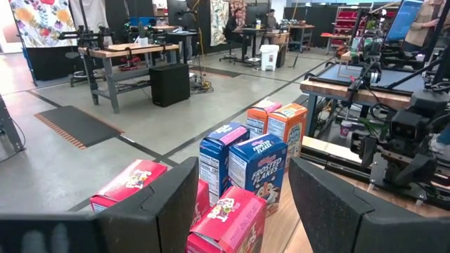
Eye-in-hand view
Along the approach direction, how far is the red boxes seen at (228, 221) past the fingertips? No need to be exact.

About 5 cm, forward only.

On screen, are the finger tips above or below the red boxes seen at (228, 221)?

The finger tips appear above the red boxes seen at (228, 221) in the photo.

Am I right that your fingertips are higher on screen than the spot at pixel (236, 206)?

Yes.

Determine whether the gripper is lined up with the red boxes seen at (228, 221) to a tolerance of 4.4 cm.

no

